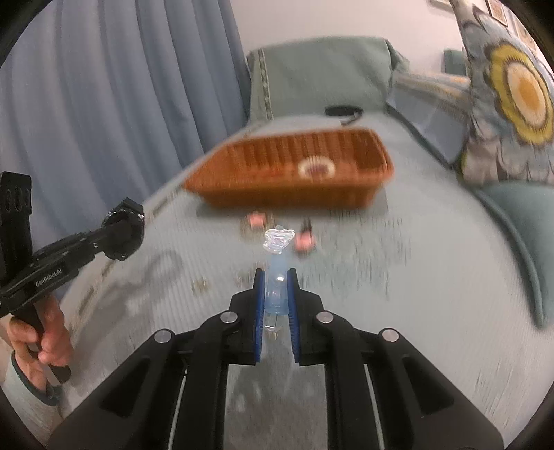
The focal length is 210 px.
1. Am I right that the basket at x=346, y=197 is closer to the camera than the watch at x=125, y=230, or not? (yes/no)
no
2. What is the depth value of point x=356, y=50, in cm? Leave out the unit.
74.9
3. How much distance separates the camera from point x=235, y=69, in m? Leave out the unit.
0.989
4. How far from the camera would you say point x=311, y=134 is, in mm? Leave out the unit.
361
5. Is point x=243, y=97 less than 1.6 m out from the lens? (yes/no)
yes
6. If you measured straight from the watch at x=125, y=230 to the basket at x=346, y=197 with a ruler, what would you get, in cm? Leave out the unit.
23.9
